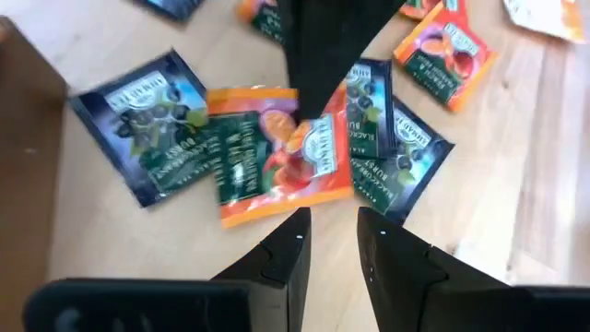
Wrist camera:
Q1. my fingertips and the orange tea sachet at pixel (445,56), less than 10cm apart?
A1. nope

